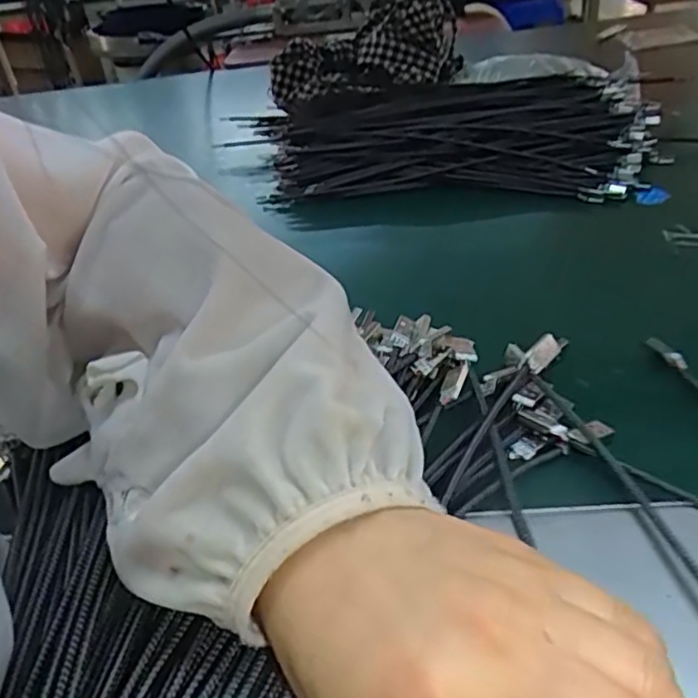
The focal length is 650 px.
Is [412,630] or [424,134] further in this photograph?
[424,134]

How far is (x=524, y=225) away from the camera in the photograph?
0.484 m

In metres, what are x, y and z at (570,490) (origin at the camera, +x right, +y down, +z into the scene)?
(0.094, 0.060, 0.274)

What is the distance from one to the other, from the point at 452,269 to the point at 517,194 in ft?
0.253

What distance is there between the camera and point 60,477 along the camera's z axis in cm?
28.3

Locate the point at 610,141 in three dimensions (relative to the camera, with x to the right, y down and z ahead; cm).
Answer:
(19.5, -15.5, 48.4)

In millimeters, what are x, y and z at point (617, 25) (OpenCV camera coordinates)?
(252, -304, 607)

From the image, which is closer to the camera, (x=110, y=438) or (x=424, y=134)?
(x=110, y=438)

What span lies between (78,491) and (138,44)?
0.927m

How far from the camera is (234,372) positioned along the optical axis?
0.225 m

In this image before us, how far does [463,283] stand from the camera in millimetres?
525

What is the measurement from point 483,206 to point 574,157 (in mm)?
76

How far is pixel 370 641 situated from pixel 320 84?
0.595 meters

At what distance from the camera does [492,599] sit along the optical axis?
0.563ft

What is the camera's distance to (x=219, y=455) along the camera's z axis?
198 mm

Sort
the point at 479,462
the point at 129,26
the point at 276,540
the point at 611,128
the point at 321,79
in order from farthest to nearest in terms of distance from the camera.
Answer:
the point at 129,26, the point at 321,79, the point at 611,128, the point at 479,462, the point at 276,540

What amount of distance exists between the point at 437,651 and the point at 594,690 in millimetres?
37

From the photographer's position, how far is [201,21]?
1.010 meters

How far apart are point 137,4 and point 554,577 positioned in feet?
3.633

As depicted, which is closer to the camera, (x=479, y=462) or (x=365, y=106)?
(x=479, y=462)

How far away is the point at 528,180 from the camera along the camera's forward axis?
1.663ft

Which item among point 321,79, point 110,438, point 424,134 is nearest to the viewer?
point 110,438

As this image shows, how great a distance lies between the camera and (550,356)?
33.2 cm
